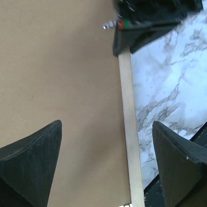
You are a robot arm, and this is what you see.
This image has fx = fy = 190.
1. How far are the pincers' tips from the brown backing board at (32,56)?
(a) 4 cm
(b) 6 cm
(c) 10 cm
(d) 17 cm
(d)
